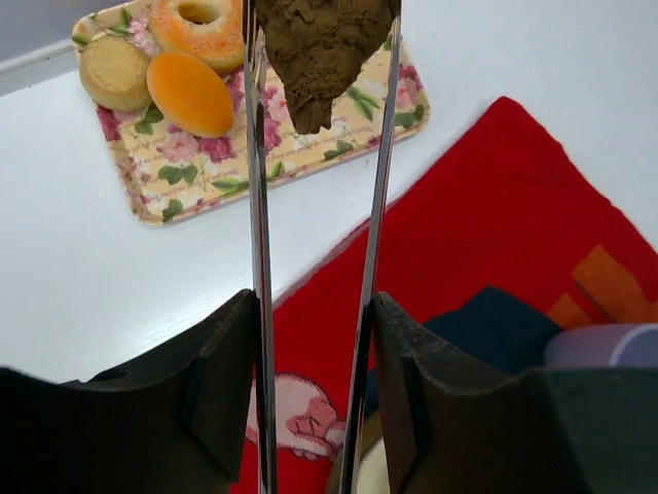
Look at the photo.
(1) What's the camera's distance to the floral tray? In meters, please.
Solution: roughly 0.377m
(2) will need to grip the orange bread roll at pixel (x=190, y=95), how wide is it
In meters, please.
Solution: roughly 0.056m
(3) How far away does the sugared donut at pixel (x=199, y=28) sit from the point where this was shot? In meters, please.
Solution: roughly 0.352m
(4) Find the depth of the orange bread roll at pixel (x=190, y=95). In meters, please.
Solution: roughly 0.338m
